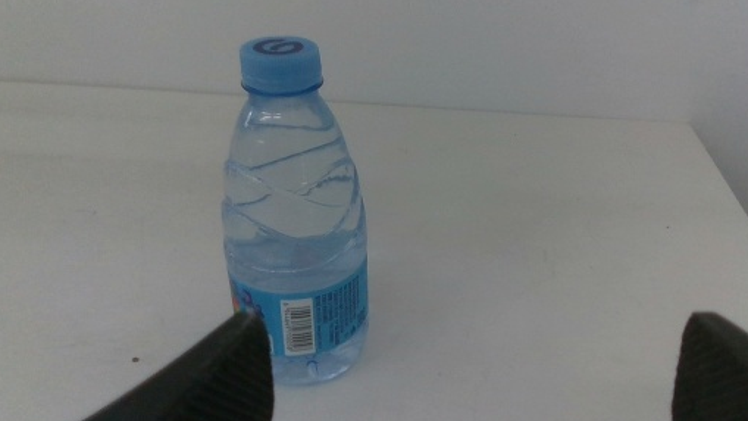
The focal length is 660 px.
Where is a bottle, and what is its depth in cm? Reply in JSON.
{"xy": [294, 205], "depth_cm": 28.6}
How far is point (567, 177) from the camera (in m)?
0.545
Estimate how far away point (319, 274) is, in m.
0.300
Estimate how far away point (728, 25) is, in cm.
59.6
